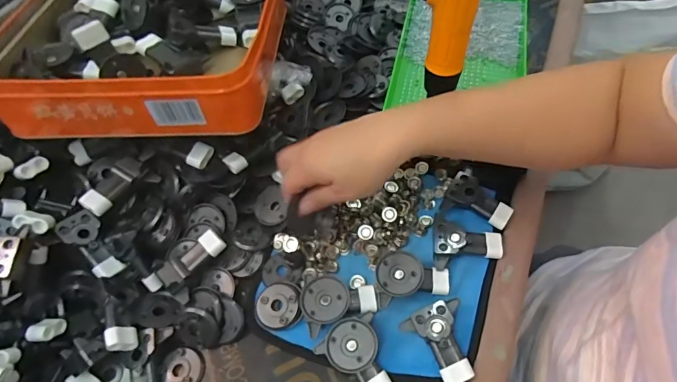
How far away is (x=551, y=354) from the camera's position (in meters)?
0.356

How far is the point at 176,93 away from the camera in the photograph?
1.150 ft

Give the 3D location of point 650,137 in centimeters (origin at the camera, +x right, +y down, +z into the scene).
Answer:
(23.9, -4.1, 31.0)

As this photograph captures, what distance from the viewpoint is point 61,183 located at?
448 millimetres

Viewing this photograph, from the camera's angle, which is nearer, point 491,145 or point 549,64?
point 491,145

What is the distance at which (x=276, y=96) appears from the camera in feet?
1.577

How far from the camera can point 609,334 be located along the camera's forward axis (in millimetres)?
312

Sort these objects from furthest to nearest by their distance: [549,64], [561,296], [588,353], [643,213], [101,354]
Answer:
[643,213], [549,64], [561,296], [101,354], [588,353]

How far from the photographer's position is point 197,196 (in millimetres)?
425

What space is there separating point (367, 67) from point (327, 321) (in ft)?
0.989

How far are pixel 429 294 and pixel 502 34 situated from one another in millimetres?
347

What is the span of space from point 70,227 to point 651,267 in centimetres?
47.4

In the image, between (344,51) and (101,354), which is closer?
(101,354)

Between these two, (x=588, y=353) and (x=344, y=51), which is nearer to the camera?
(x=588, y=353)

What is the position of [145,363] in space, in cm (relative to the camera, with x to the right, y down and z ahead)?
(-16.8, 15.1, 37.6)

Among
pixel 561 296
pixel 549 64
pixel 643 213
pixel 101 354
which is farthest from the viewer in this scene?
pixel 643 213

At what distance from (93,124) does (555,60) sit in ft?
1.717

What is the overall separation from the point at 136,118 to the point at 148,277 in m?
0.149

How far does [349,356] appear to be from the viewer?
34.4cm

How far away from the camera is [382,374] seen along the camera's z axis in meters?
0.346

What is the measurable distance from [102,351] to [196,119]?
207mm

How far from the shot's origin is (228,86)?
34.9 cm

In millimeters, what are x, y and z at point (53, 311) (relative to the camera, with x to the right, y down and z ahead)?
(-256, 109, 394)
